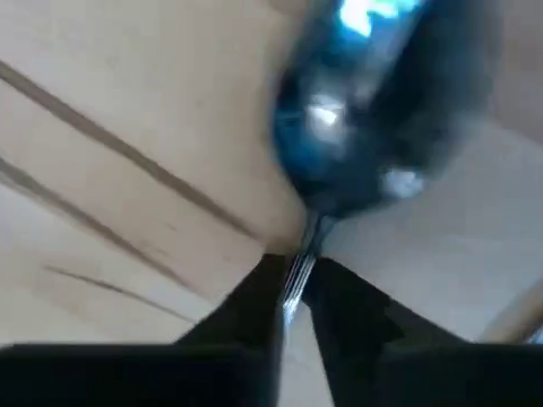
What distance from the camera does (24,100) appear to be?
106 mm

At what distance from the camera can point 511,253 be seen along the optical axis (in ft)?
0.305

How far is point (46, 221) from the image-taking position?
123mm

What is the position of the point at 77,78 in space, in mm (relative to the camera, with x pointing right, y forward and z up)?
(-53, 100, 34)

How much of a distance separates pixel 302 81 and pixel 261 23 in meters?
0.016

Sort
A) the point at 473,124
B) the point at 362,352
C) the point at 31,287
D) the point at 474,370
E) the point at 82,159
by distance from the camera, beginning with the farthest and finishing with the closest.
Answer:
the point at 31,287 > the point at 82,159 > the point at 473,124 > the point at 362,352 > the point at 474,370

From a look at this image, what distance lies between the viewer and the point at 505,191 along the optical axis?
87 mm

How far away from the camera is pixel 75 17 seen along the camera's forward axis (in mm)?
93

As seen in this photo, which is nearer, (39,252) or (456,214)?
(456,214)

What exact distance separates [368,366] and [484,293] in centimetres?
5.7

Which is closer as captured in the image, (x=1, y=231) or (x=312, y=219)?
(x=312, y=219)

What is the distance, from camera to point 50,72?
0.331 ft

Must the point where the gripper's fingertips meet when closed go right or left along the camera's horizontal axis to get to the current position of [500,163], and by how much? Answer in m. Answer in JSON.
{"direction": "right", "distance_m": 0.044}

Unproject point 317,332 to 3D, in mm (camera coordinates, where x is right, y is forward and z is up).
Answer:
(11, 89, -31)

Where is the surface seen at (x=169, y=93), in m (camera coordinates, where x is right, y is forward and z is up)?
(-0.027, 0.096, 0.029)

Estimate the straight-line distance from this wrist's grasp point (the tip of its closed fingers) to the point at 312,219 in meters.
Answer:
0.016

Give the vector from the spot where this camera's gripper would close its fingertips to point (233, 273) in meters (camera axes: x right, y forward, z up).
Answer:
(-0.020, 0.005, -0.003)

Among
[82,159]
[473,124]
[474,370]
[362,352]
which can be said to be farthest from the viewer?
[82,159]

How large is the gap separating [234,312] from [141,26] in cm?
7.3

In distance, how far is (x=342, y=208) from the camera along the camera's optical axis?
9.6 cm

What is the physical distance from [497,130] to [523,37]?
0.019 m

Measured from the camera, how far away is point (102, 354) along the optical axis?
0.109 feet

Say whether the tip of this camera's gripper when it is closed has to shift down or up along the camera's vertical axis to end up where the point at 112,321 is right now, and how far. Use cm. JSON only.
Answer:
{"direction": "down", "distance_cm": 2.5}

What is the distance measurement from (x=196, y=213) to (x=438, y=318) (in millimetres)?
77

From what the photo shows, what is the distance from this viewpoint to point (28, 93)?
105mm

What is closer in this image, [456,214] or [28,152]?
[456,214]
